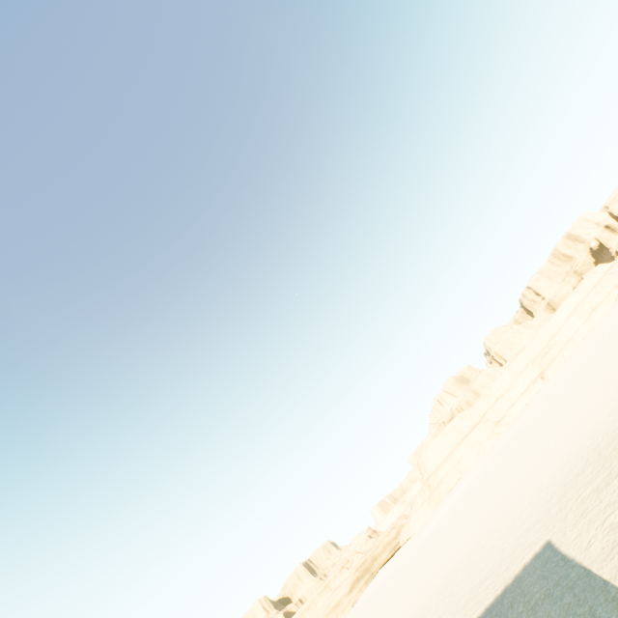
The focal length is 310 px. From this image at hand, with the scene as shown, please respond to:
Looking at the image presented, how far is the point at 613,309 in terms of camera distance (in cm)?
5906

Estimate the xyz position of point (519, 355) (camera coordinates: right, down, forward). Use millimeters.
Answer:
(53729, 11926, 78688)

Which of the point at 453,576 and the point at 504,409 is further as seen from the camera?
the point at 504,409

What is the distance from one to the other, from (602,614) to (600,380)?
1031 inches

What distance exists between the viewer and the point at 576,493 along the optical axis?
46.0 feet

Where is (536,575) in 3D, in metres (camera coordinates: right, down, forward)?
(8.69, 10.17, 11.81)

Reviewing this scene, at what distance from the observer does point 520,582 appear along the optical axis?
12414 millimetres

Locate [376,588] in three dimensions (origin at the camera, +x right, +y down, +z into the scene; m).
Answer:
(13.49, 56.20, 62.12)

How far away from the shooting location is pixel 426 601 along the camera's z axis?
2273 cm

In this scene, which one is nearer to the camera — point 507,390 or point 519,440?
point 519,440

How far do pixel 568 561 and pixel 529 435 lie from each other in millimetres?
33852

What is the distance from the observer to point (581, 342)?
6594 centimetres

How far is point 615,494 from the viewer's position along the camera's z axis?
11156 millimetres

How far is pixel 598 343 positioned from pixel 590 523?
48213mm

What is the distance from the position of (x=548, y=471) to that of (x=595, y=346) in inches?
1517

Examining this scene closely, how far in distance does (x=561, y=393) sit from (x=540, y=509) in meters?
32.1

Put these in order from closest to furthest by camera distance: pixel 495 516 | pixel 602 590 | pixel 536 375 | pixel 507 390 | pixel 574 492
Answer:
pixel 602 590
pixel 574 492
pixel 495 516
pixel 536 375
pixel 507 390

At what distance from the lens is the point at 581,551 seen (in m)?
10.4

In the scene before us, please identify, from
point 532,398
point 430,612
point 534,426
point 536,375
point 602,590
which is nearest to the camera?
point 602,590

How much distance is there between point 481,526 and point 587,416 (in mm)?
11934

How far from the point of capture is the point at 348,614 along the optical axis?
7006 cm

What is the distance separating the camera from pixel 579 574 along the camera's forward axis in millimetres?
9578

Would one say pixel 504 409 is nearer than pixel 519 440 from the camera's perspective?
No
